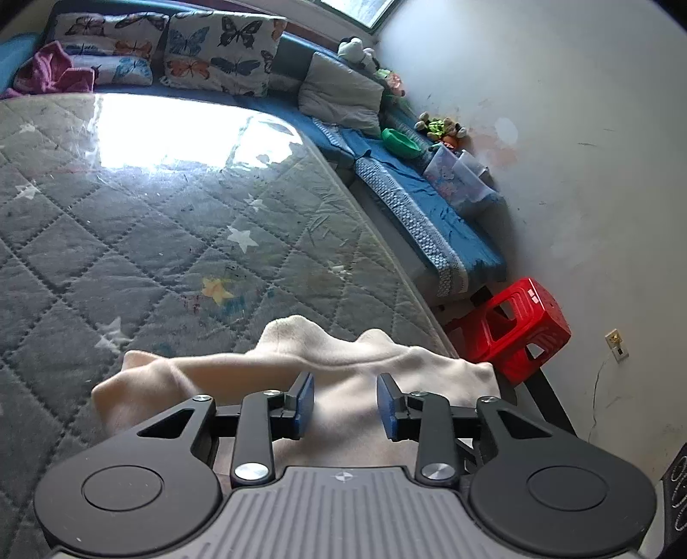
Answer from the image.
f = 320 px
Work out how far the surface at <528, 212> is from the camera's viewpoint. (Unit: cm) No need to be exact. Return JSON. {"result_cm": 159}
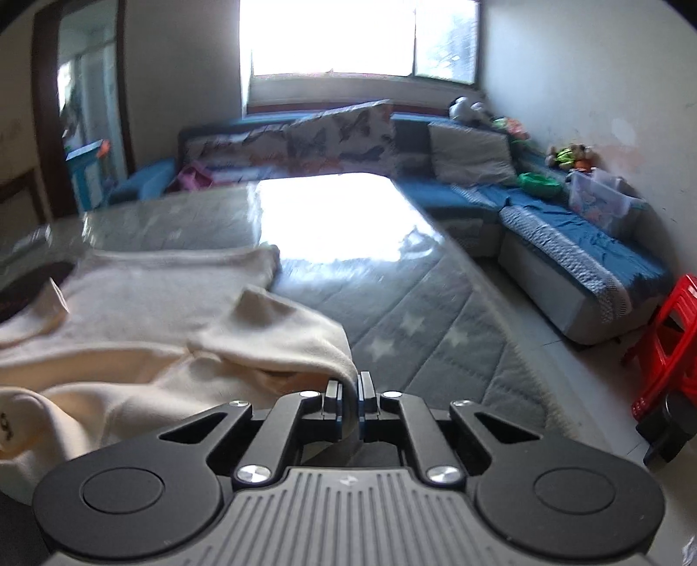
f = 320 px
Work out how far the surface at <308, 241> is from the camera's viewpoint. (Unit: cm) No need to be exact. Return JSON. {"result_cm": 38}
